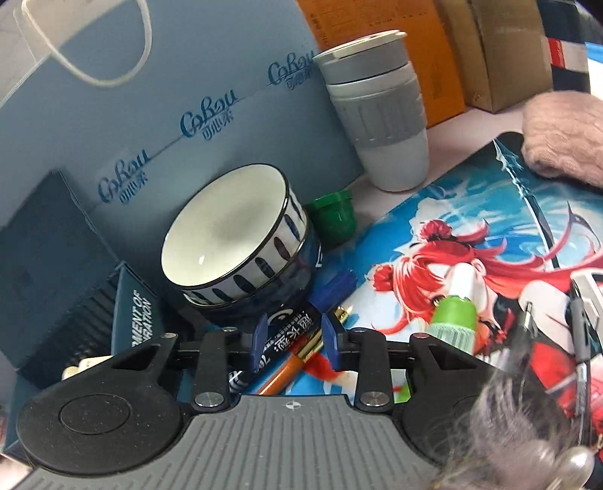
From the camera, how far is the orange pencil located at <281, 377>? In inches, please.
Estimated at 6.4 inches.
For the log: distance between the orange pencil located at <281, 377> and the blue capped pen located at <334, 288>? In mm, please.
My estimate is 69 millimetres.
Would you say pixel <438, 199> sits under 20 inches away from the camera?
Yes.
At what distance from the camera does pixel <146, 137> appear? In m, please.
Somewhere near 0.185 metres.
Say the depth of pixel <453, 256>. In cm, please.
About 17.6 centimetres.
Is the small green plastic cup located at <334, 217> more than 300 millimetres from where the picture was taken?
No.
